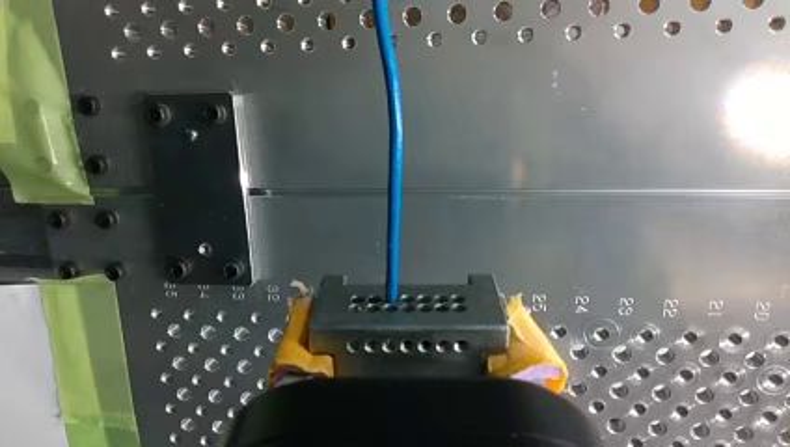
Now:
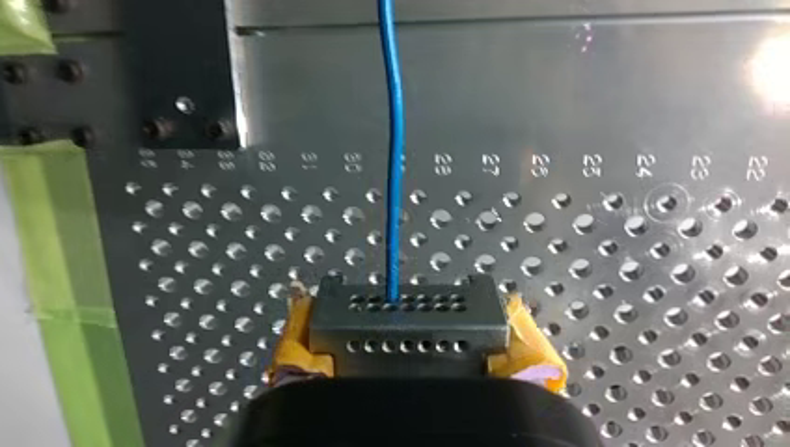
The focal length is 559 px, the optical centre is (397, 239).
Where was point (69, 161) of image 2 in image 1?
[102, 291]
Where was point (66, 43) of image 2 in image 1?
[102, 197]
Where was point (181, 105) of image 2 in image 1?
[202, 249]
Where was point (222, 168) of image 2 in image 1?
[235, 298]
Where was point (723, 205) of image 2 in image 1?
[650, 335]
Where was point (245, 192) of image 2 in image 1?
[254, 318]
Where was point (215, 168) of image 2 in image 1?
[228, 298]
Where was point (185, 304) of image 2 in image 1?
[199, 411]
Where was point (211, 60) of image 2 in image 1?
[228, 215]
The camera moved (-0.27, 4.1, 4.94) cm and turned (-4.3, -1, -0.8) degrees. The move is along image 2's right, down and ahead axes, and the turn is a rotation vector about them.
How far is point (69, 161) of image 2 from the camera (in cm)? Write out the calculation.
Same point in image 1: (102, 291)
Lens distortion: small
Without the rotation = (102, 291) rotated by (4.3, 1, 0.8) degrees = (115, 245)
Shift in y = 245 - 161 = 84 px
Pixels from centre = 245 - 239 = 6 px
Depth = (focal length * move down - pixels from centre * move ahead) / shift = (559 * 4.1 - 6 * 4.94) / 84 = (2291.9 - 29.64) / 84 = 2262.26 / 84 = 26.9 cm
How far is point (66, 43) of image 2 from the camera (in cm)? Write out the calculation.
Same point in image 1: (102, 197)
Lens distortion: small
Without the rotation = (102, 197) rotated by (4.3, 1, 0.8) degrees = (113, 151)
Shift in y = 151 - 43 = 108 px
Pixels from centre = 151 - 239 = -88 px
Depth = (focal length * move down - pixels from centre * move ahead) / shift = (559 * 4.1 - (-88) * 4.94) / 108 = (2291.9 - (-434.72)) / 108 = 2726.62 / 108 = 25.2 cm
